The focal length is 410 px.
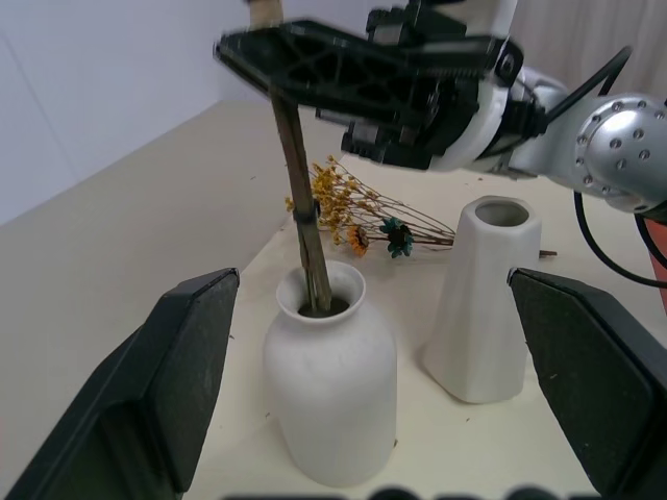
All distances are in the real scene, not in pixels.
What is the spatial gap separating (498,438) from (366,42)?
25.0cm

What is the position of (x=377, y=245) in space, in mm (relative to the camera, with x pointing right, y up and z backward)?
(47, 7, -444)

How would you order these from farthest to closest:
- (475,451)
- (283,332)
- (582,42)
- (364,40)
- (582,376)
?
(582,42) > (475,451) > (283,332) > (364,40) > (582,376)

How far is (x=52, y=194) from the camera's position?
601 millimetres

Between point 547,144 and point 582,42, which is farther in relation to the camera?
point 582,42

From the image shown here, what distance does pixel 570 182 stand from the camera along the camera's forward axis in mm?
237

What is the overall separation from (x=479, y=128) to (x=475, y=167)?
58 mm

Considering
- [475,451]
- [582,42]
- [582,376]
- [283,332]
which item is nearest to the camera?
[582,376]

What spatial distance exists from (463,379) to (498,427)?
3.9 cm

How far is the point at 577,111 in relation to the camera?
0.723 ft

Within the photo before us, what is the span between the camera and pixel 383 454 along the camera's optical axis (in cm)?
25.0

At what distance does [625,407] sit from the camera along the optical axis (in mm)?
64

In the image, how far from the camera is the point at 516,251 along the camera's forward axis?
8.74 inches

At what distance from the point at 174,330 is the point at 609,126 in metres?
0.238

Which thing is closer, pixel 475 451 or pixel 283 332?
pixel 283 332

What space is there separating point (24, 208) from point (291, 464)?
1.783 feet

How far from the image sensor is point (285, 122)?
14.7 cm

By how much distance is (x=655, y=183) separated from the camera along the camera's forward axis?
0.220 meters

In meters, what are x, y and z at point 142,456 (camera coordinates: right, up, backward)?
(-0.029, -0.031, -0.062)

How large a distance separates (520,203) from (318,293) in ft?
0.408

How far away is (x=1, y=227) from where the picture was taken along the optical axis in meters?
0.572

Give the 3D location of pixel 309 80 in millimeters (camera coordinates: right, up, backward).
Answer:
(-8, 59, -141)

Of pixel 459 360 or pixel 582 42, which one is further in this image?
pixel 582 42
